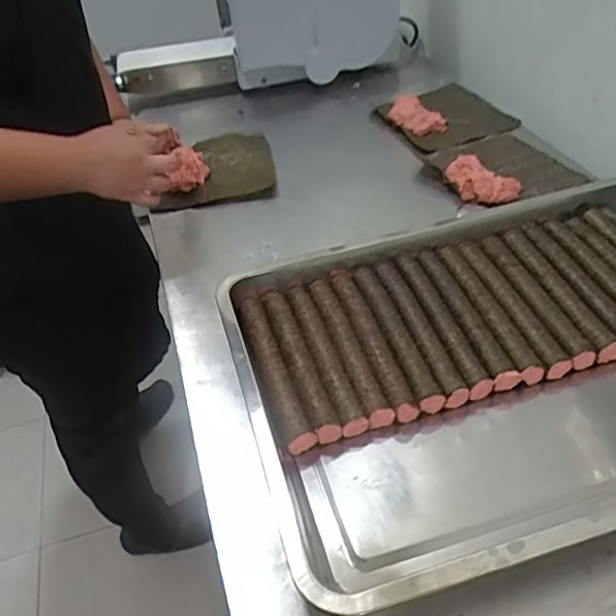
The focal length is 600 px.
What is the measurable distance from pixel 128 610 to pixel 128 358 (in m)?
0.553

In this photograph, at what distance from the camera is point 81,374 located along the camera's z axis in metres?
1.015

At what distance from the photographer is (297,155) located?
0.909 meters

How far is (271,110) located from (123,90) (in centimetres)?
24.3

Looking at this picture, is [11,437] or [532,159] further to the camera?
[11,437]

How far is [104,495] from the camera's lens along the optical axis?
1.198 m

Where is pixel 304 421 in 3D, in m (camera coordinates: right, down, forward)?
(-0.003, 0.099, 0.526)

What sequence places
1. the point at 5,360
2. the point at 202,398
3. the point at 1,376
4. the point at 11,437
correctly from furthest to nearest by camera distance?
the point at 1,376
the point at 11,437
the point at 5,360
the point at 202,398

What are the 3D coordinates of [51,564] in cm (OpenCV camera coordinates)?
(-54.8, 54.8, 129.0)

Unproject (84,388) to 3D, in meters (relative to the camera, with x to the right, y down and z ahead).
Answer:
(-0.382, 0.137, 1.032)

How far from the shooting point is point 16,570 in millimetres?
1292

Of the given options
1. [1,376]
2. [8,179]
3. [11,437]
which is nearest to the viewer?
[8,179]

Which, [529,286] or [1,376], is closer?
[529,286]

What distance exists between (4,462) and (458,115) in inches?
52.92

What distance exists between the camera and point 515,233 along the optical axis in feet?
2.284

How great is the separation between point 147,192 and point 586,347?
508mm

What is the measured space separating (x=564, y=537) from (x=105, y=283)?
0.682m

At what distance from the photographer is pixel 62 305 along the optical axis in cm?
89.6

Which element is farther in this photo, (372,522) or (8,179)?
(8,179)

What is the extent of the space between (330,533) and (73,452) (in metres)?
0.773

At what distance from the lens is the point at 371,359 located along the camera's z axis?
1.874 feet

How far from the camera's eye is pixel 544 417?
0.549 m

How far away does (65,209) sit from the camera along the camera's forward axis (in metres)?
0.712
